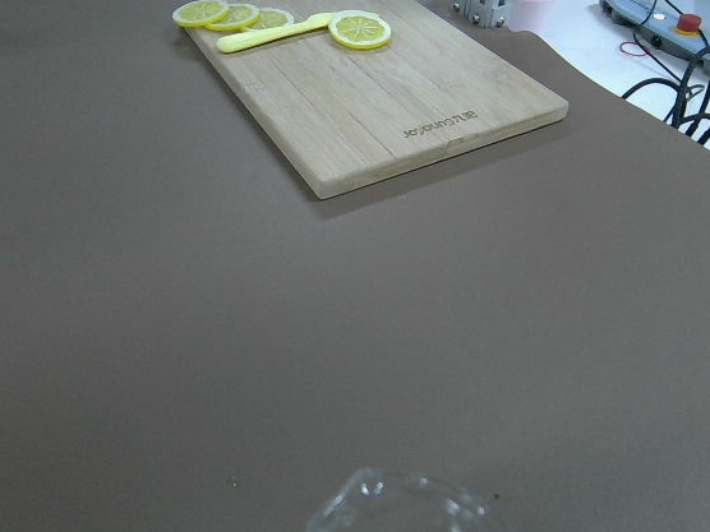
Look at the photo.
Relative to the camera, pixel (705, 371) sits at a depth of 33.4cm.
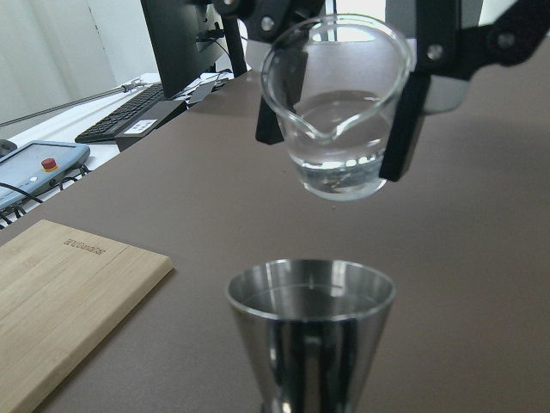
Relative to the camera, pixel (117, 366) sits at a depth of 36.0cm.
